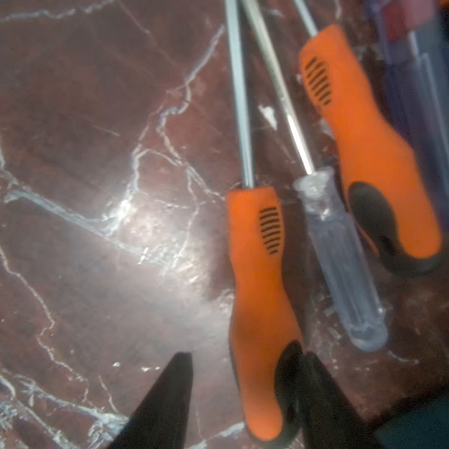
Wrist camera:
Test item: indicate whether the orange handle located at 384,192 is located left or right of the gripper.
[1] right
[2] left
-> [1] right
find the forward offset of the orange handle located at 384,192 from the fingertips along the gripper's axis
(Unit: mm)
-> 14 millimeters
